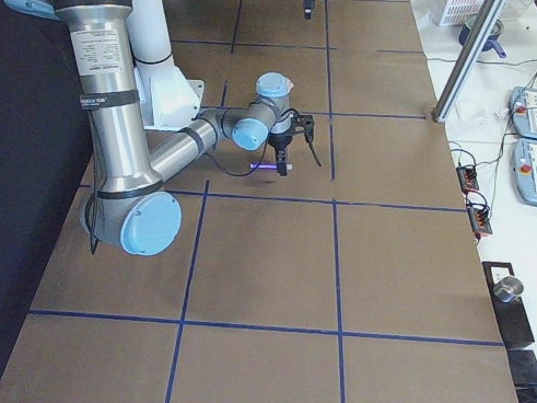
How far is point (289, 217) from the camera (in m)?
1.207
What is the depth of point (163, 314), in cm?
103.1
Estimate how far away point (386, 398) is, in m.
0.924
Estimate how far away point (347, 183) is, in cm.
128.1
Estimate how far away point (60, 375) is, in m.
0.953
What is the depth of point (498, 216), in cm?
133.6
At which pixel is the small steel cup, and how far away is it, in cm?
(508, 288), 108.5 cm
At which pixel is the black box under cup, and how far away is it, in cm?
(513, 319), 106.6 cm
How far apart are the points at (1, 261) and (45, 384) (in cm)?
35.0
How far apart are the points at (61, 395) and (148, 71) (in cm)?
95.8
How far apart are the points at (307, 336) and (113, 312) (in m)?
0.500
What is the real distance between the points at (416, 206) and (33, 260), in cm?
117.3
